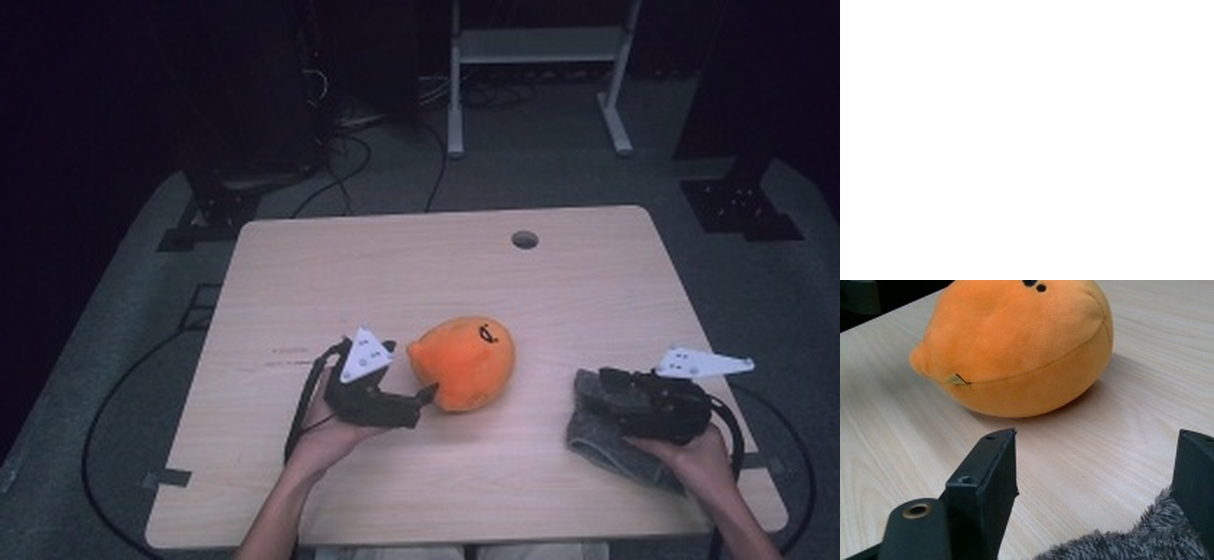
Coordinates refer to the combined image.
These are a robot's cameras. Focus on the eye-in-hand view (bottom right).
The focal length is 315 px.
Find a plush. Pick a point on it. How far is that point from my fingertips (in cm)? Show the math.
Where the fingertips would meet: at (1089, 446), depth ~ 11.2 cm
Plush: at (1021, 342), depth ~ 19.4 cm
Ahead = object depth - fingertip depth = 19.4 - 11.2 = 8.2 cm
Right of the fingertips ~ -3.6 cm
Down from the fingertips ~ -6.0 cm
Straight-line distance = sqrt(ahead**2 + right**2 + down**2) = sqrt(8.2**2 + (-3.6)**2 + (-6.0)**2) = 10.8 cm
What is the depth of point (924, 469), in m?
0.235
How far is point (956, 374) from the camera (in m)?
0.210
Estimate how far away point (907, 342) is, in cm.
42.4
